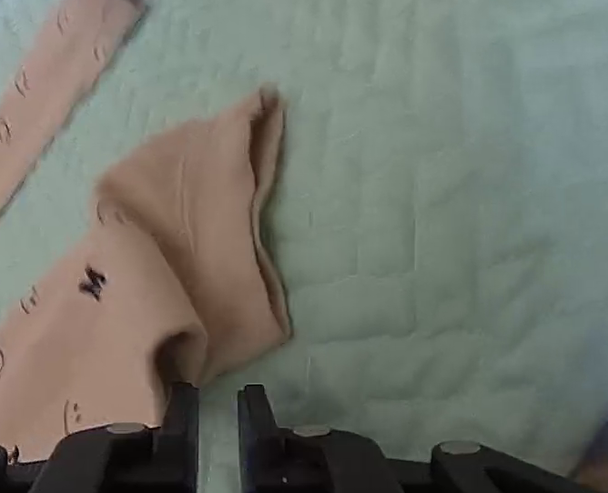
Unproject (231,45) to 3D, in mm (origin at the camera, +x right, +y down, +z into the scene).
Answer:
(-27, -78, 257)

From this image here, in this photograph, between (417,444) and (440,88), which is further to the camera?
(440,88)

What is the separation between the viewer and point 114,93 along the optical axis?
32.2 centimetres

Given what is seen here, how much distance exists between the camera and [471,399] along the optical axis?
135 millimetres

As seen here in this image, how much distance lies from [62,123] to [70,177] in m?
0.05

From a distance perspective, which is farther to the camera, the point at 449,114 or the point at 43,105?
the point at 43,105

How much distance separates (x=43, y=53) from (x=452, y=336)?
1.033ft

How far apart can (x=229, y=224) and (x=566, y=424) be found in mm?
111

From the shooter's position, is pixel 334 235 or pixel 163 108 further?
pixel 163 108

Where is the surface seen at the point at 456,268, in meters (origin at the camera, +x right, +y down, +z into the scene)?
(0.034, 0.005, 0.148)

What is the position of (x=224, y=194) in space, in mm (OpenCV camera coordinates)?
(-24, -16, 204)

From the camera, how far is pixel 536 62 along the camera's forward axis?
15.1cm

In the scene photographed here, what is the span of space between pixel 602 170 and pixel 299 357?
8.4 centimetres

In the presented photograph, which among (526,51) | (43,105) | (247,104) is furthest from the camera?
(43,105)

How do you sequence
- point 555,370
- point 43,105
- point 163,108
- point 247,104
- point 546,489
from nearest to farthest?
point 546,489 → point 555,370 → point 247,104 → point 163,108 → point 43,105

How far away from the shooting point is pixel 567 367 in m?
0.12

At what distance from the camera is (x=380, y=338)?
0.507 ft

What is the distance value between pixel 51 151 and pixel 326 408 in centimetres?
24.5

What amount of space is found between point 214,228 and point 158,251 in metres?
0.02

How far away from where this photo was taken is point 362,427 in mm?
149

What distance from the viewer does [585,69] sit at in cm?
14.1

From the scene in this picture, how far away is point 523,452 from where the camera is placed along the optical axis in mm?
125

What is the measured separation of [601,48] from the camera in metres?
0.14
